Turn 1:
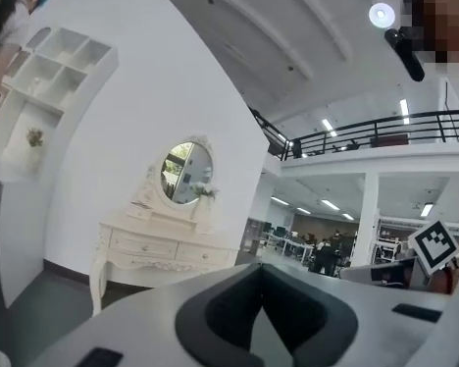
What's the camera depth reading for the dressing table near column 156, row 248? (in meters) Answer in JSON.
{"answer_m": 0.8}
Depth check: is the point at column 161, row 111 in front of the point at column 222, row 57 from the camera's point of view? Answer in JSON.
{"answer": true}
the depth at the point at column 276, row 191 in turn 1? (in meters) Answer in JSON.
{"answer_m": 5.6}
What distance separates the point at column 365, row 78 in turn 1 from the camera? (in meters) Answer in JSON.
{"answer_m": 2.6}
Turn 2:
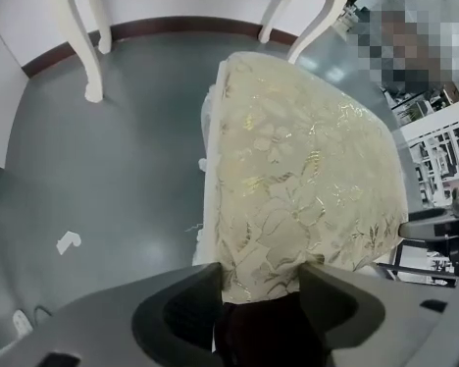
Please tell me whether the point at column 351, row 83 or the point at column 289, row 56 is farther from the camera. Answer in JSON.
{"answer": "point at column 351, row 83"}
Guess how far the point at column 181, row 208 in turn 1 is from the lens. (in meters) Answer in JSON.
{"answer_m": 1.3}
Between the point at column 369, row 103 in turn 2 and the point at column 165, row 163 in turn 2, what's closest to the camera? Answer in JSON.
{"answer": "point at column 165, row 163 in turn 2"}
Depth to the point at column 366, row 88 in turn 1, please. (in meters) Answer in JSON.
{"answer_m": 2.7}
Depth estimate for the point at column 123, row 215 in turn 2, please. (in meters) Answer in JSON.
{"answer_m": 0.4}
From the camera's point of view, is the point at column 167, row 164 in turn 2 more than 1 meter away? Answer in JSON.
{"answer": false}
